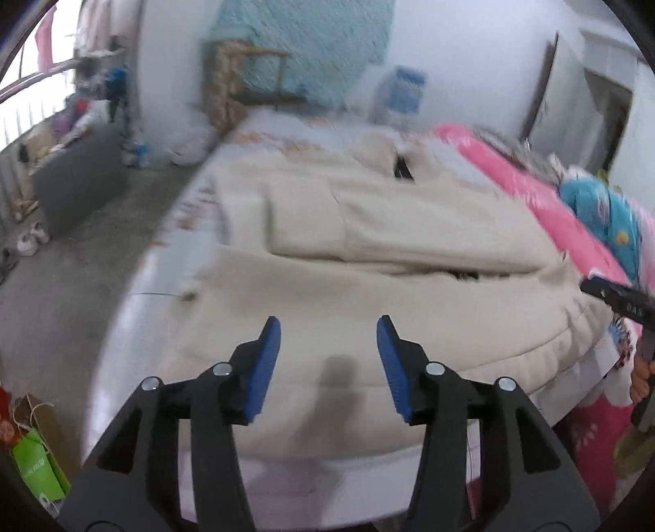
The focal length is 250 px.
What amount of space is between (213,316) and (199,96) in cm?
199.5

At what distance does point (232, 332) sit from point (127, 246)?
996 millimetres

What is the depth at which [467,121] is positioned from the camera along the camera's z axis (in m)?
1.793

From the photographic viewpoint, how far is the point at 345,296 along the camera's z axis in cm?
17.8

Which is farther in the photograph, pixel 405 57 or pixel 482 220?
pixel 405 57

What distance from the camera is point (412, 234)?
0.241 metres

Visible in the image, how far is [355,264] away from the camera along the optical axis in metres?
0.209

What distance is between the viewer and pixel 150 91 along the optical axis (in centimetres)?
102.0

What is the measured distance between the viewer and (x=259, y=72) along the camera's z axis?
1462 mm

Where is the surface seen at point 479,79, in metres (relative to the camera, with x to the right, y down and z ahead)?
(1.323, -1.605, 1.496)

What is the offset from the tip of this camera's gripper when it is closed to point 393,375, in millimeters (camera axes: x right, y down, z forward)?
(24, 8, -46)

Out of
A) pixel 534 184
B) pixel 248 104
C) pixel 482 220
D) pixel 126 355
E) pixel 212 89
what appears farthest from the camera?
pixel 212 89

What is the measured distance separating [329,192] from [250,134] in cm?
29.9

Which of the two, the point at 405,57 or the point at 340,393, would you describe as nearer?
the point at 340,393

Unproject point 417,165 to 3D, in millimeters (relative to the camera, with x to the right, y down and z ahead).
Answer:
(149, -161, 389)

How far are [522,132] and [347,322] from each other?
2.920m

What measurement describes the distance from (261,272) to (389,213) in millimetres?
154

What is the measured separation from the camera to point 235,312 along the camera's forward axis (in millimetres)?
151

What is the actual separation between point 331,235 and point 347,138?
1.290 ft

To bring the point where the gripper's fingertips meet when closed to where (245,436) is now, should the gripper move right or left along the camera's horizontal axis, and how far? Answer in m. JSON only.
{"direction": "left", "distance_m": 0.043}

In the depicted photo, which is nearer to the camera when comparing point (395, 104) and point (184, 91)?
point (184, 91)

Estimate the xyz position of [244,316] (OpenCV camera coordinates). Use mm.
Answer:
(-54, 36, 151)

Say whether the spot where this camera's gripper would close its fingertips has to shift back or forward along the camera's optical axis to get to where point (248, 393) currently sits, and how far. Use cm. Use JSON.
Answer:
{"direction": "back", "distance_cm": 6.4}

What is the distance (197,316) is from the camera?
0.143 m

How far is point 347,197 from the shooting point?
254 mm

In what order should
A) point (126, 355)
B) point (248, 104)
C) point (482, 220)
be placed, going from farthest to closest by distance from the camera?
point (248, 104) > point (482, 220) > point (126, 355)

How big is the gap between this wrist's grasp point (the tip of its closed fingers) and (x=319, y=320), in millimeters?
33
